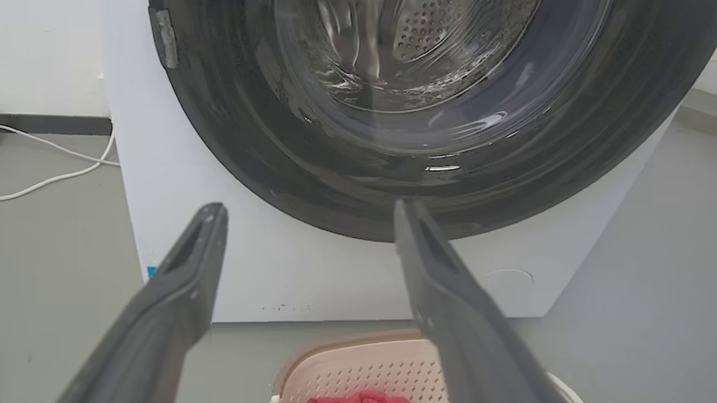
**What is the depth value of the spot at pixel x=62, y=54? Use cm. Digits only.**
91.3

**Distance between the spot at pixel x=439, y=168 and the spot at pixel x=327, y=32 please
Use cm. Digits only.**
19.2

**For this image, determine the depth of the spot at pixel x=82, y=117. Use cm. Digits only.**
101.9

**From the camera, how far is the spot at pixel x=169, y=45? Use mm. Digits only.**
337

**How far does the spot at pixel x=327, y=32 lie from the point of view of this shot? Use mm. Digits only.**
435

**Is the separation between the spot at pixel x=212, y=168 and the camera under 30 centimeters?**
No

